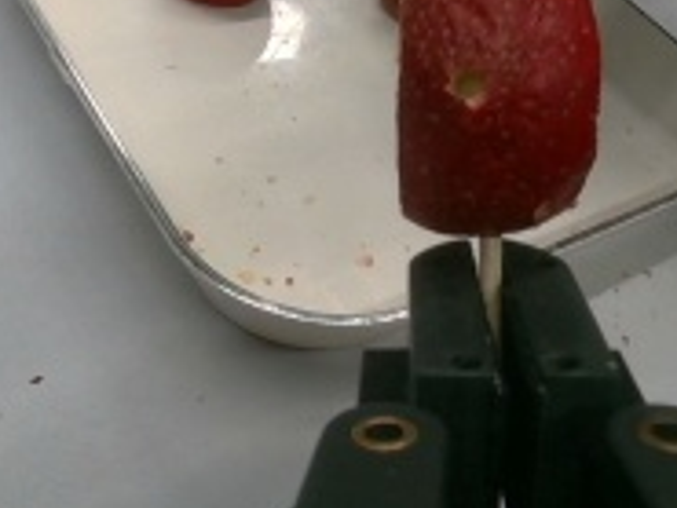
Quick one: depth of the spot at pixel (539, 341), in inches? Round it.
3
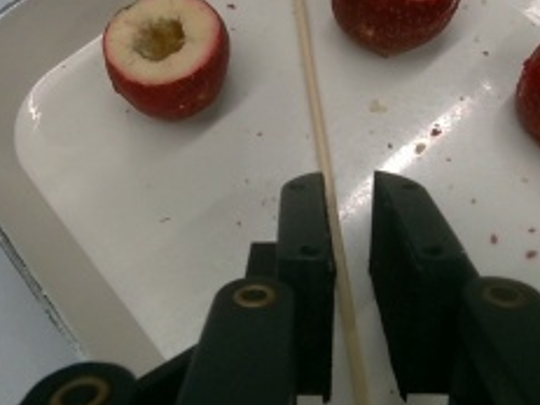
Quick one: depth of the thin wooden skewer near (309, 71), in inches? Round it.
5
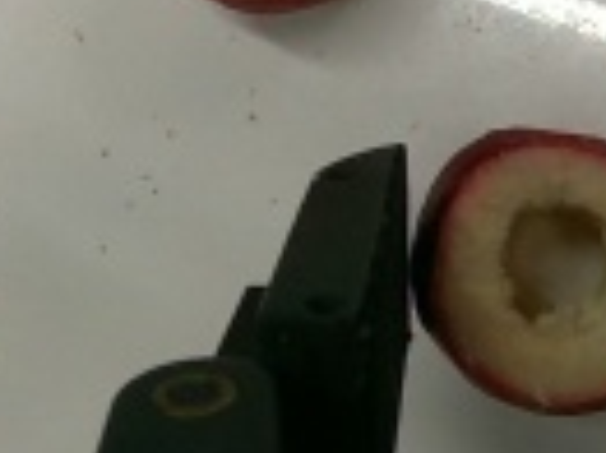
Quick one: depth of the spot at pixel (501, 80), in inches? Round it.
5
